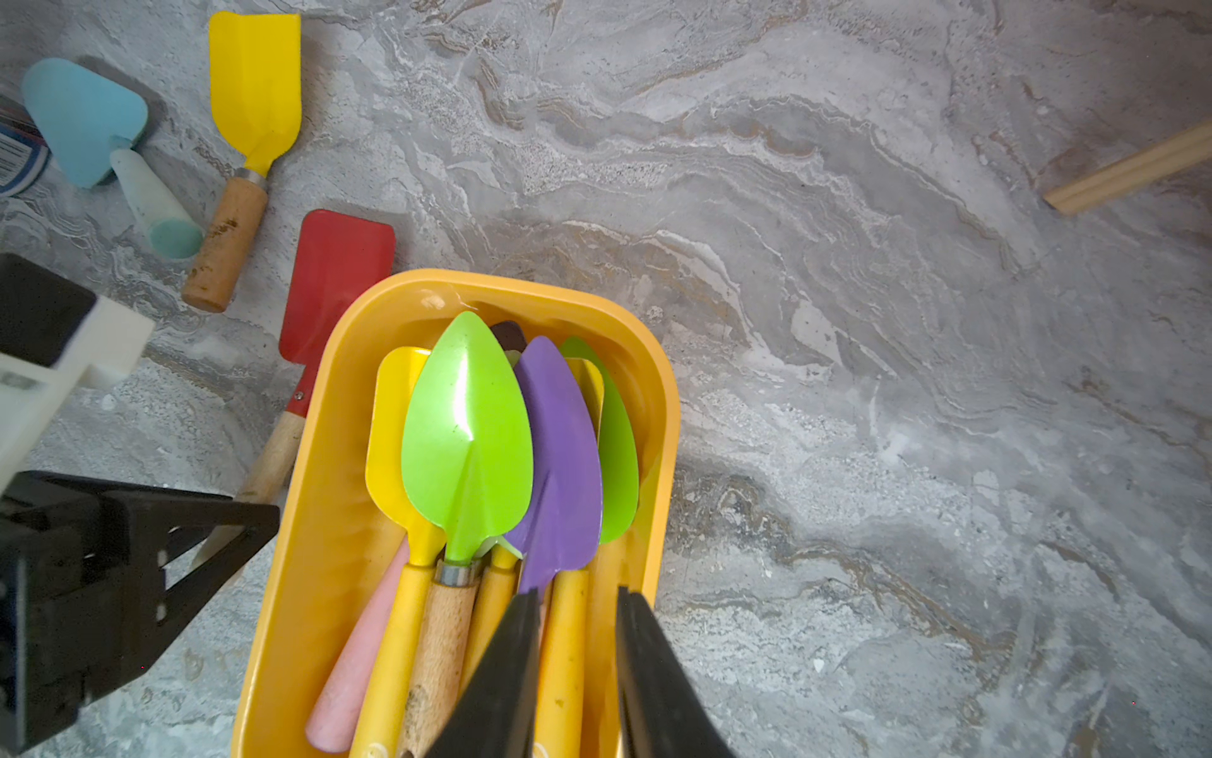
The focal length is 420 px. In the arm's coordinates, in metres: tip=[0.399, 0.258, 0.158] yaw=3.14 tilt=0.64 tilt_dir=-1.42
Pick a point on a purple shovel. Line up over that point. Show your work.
Purple shovel: at (565, 459)
Spot straight below the gripper: (612, 525)
Error right in the picture ≈ -0.020 m
Error up in the picture ≈ 0.032 m
Picture right, in the arm's axes = (cos(yaw), sin(yaw)) = (cos(3.14), sin(3.14)) = (-1.000, 0.002)
Picture up, in the arm's axes = (-sin(yaw), cos(yaw)) = (-0.002, -1.000)
Move = error right × picture right + error up × picture up = -0.020 × (-1.000, 0.002) + 0.032 × (-0.002, -1.000) = (0.020, -0.032) m
New position = tip + move = (0.399, 0.258) + (0.020, -0.032) = (0.419, 0.226) m
Length of the move = √(0.020² + (-0.032)²) = 0.038 m
Lined up already (within 0.02 m)? 0.038 ≥ 0.02, so no
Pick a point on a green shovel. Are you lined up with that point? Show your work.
Green shovel: at (464, 431)
Spot straight below the gripper: (612, 525)
Error right in the picture ≈ -0.065 m
Error up in the picture ≈ 0.043 m
Picture right, in the arm's axes = (cos(yaw), sin(yaw)) = (cos(3.14), sin(3.14)) = (-1.000, 0.002)
Picture up, in the arm's axes = (-sin(yaw), cos(yaw)) = (-0.002, -1.000)
Move = error right × picture right + error up × picture up = -0.065 × (-1.000, 0.002) + 0.043 × (-0.002, -1.000) = (0.065, -0.043) m
New position = tip + move = (0.399, 0.258) + (0.065, -0.043) = (0.464, 0.215) m
Length of the move = √(0.065² + (-0.043)²) = 0.078 m
Lined up (within 0.02 m)? 0.078 ≥ 0.02, so no
